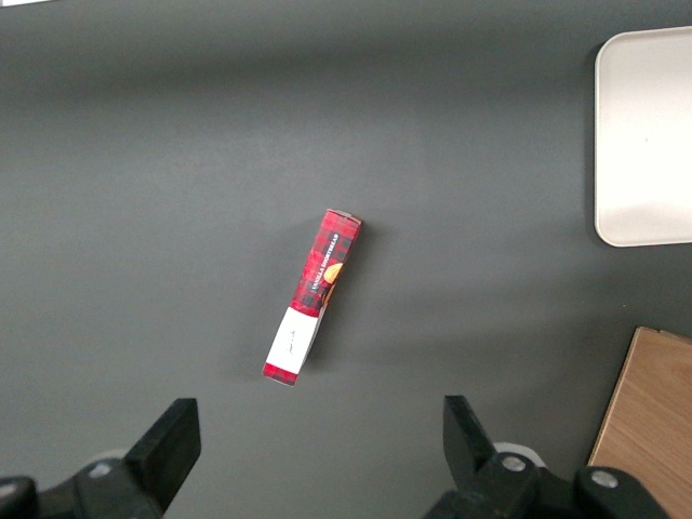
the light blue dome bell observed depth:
Not in this picture
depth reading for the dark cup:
Not visible
